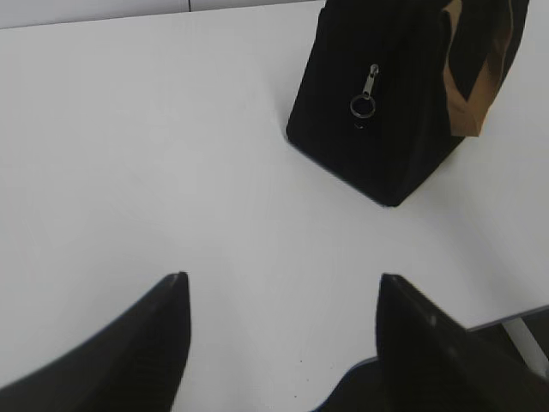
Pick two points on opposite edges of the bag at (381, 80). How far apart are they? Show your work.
Real size ≈ 19.7 cm
Opposite edges: (308, 59), (487, 112)
Size in the image = √((487 − 308)² + (112 − 59)²) = 187 px
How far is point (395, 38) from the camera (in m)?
0.363
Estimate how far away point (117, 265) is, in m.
0.382
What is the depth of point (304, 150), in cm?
47.4
